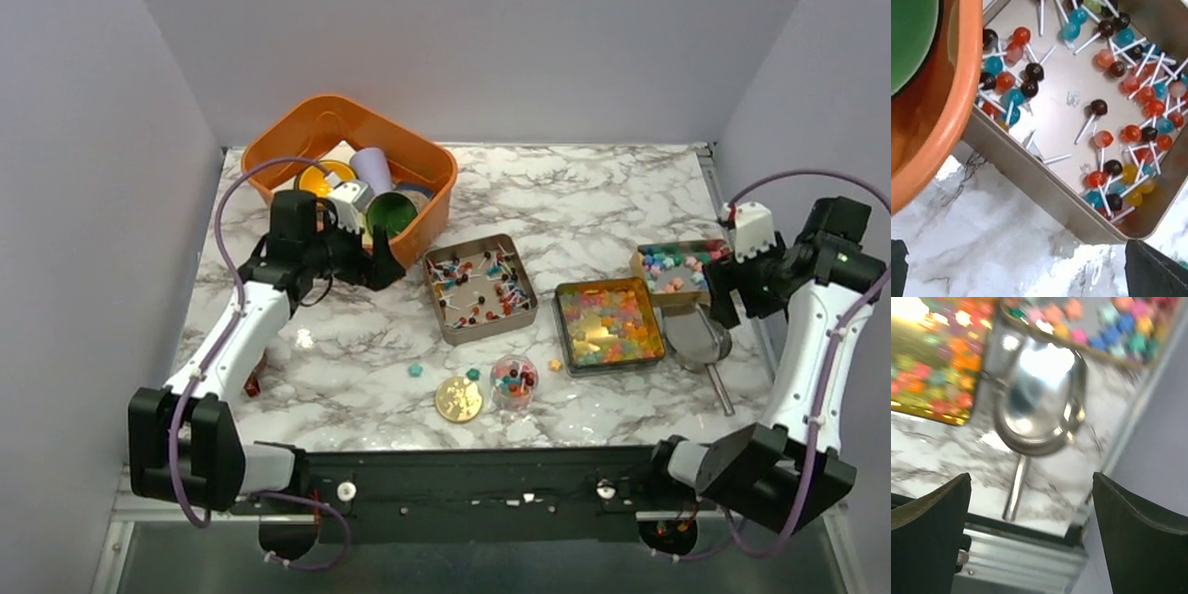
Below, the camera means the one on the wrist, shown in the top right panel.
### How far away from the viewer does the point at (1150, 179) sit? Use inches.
13.7 in

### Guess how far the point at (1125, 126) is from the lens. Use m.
0.373 m

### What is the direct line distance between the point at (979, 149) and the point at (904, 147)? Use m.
0.062 m

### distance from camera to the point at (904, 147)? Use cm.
26.9 cm

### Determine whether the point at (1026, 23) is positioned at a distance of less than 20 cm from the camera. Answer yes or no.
no

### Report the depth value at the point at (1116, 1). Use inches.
15.3 in

